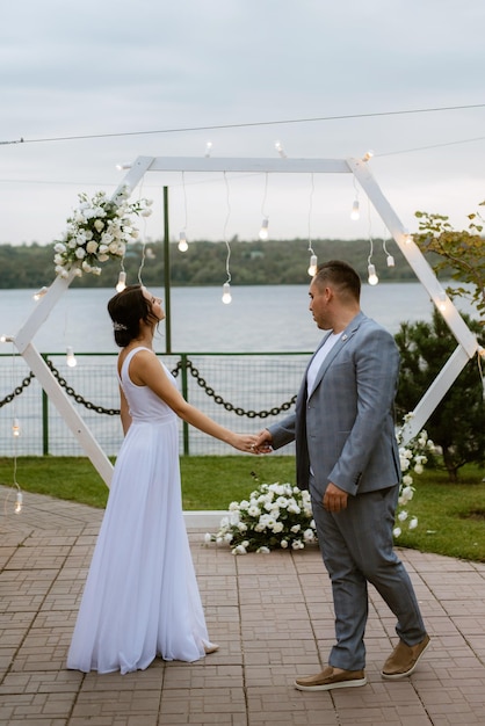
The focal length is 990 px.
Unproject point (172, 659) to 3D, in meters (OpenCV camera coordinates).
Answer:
(-0.35, 1.46, 4.89)

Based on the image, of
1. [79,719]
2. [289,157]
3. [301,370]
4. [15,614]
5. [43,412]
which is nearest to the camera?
[79,719]

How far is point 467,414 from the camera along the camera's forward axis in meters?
9.70

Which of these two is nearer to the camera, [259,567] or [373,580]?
[373,580]

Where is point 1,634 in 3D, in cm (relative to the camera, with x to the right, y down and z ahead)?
(-129, 146, 534)

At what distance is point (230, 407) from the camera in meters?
10.9

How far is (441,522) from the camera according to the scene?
26.3ft

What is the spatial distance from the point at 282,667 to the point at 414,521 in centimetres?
214

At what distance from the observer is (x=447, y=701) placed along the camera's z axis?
14.4 feet

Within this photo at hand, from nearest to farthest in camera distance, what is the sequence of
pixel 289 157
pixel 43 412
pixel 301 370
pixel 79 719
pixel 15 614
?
pixel 79 719, pixel 15 614, pixel 289 157, pixel 43 412, pixel 301 370

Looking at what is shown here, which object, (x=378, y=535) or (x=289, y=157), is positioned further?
(x=289, y=157)

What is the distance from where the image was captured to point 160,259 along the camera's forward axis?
22.2 meters

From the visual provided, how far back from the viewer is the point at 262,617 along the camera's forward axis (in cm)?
557

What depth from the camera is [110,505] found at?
4867 mm

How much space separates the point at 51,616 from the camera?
5.65 metres

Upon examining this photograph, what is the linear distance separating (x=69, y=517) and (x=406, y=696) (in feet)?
14.5

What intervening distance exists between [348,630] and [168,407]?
1.39 meters

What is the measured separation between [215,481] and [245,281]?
7.95m

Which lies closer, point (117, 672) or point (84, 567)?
point (117, 672)

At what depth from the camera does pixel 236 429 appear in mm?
17125

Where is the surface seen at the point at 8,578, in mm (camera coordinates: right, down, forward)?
(-1508, 1389, 6402)

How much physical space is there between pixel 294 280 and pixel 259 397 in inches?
241

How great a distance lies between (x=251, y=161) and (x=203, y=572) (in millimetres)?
2958
